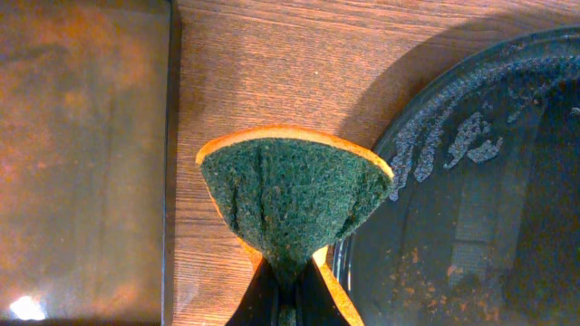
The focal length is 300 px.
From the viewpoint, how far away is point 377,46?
0.723 feet

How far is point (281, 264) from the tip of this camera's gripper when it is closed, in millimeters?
15

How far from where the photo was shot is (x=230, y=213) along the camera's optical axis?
3.21 inches

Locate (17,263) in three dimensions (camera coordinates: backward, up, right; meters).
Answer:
(-0.211, -0.072, -0.197)

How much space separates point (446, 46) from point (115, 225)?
0.282 metres

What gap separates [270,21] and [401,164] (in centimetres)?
14.4

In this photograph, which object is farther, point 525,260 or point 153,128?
point 525,260

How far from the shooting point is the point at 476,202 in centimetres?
22.8

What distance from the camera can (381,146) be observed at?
21.4cm

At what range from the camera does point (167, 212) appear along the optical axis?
213mm

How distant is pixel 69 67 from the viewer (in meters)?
0.205

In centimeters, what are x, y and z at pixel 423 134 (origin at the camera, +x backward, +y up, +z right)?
(-22.1, 2.2, 10.0)

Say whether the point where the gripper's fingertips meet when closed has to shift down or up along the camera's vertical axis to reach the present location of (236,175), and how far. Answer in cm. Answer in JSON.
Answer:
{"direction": "up", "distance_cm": 3.1}

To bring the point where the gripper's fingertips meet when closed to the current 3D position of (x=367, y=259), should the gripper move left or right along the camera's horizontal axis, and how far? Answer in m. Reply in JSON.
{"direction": "right", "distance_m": 0.060}

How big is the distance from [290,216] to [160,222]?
6.73 inches

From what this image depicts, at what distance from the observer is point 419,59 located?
0.731 ft

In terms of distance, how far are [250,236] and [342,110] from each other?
0.528ft

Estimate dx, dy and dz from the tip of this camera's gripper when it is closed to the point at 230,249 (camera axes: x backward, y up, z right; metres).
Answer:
(-0.128, -0.032, -0.044)

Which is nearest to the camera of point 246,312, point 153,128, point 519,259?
point 246,312

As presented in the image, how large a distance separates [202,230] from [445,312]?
20.2 centimetres

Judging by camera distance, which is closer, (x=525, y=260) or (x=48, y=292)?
(x=48, y=292)

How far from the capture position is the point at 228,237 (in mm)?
223

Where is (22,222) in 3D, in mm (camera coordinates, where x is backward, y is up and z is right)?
(-209, -42, -193)

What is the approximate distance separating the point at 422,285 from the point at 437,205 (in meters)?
0.065

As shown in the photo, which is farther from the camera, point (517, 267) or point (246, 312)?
point (517, 267)

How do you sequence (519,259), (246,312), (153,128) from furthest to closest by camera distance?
(519,259) > (153,128) > (246,312)

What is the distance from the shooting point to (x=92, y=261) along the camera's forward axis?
21.4 cm
